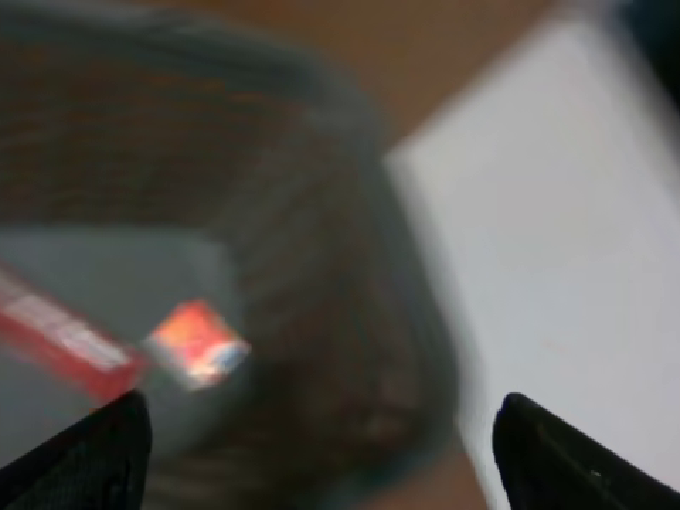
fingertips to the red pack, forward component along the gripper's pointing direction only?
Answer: 25.2cm along the approach axis.
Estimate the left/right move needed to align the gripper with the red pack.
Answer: That's 24.9cm left.
